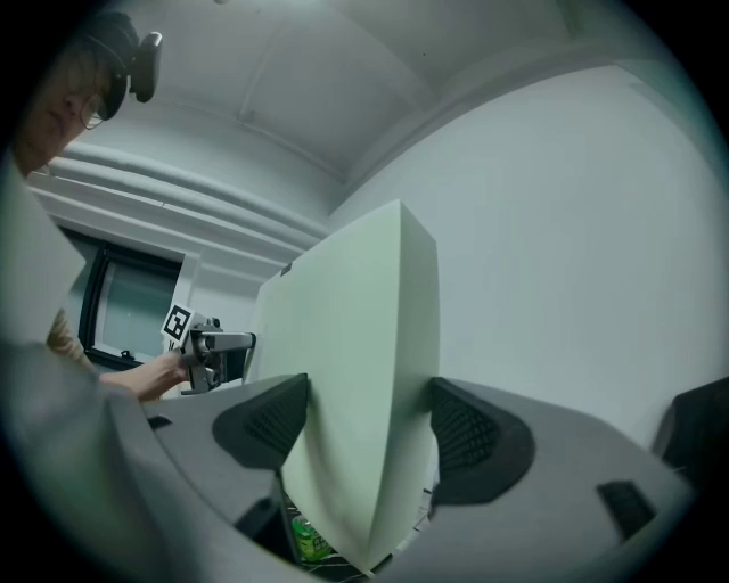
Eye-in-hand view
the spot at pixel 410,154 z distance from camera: 910 millimetres.
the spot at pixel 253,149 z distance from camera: 1228 millimetres.
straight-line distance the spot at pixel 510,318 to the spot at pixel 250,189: 1872 millimetres.
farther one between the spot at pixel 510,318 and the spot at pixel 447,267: The spot at pixel 447,267.
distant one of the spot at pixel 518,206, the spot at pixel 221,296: The spot at pixel 221,296.
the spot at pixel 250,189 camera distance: 1185 millimetres.
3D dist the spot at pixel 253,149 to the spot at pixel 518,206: 2128 millimetres.
